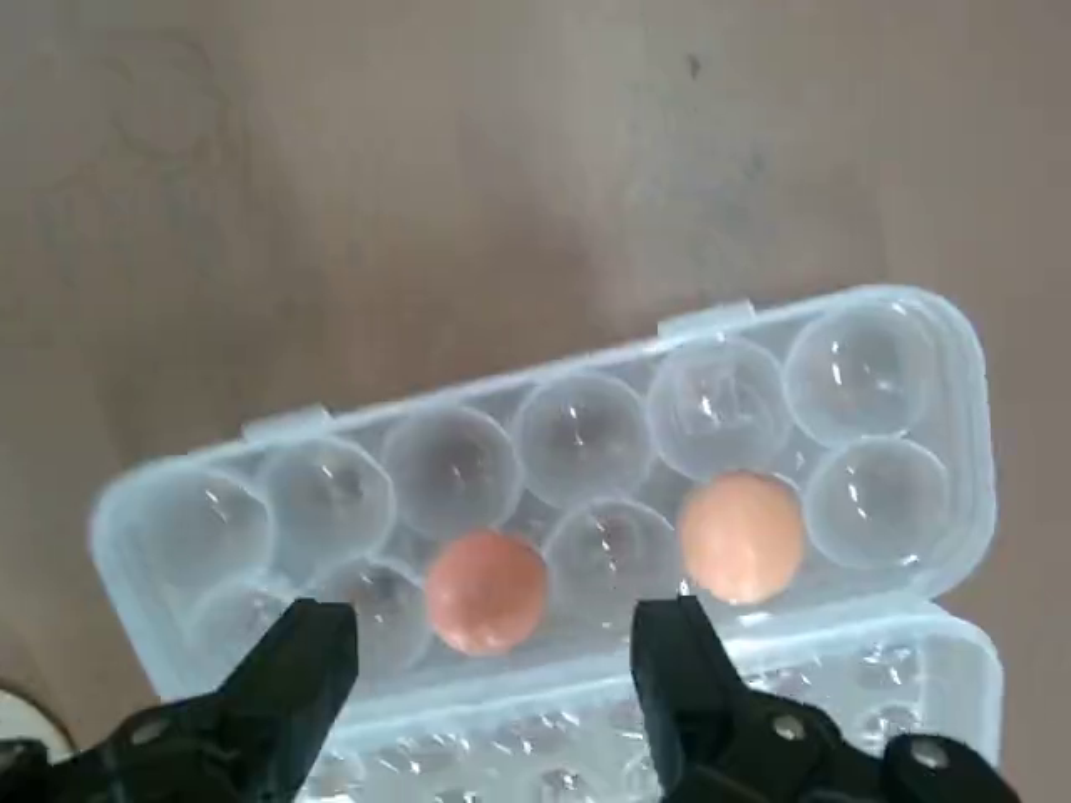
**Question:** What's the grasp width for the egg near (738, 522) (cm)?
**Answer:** Best guess: 4.0 centimetres.

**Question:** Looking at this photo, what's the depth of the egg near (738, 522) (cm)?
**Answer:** Looks like 21.2 centimetres.

